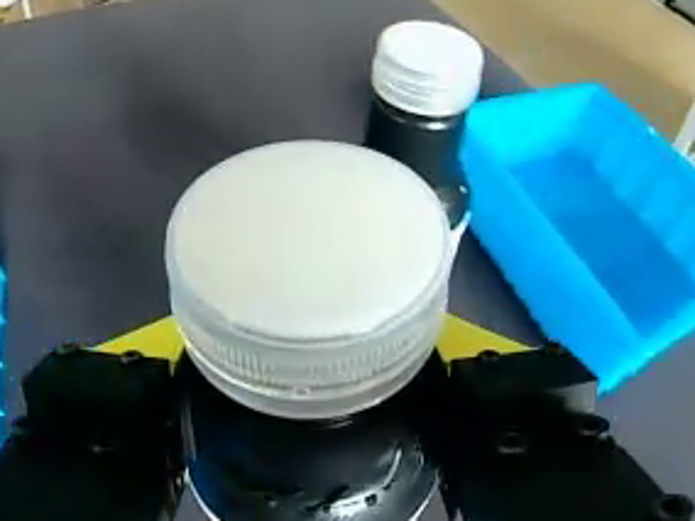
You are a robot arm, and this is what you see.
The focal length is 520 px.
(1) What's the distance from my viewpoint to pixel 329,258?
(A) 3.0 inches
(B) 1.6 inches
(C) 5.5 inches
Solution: A
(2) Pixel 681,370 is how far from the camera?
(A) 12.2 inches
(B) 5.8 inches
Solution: A
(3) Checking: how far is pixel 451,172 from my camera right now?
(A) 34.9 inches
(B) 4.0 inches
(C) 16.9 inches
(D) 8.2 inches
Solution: D
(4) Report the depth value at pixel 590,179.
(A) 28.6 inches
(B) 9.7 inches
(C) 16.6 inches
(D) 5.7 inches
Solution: C
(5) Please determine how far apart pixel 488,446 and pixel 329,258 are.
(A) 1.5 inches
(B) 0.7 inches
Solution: A
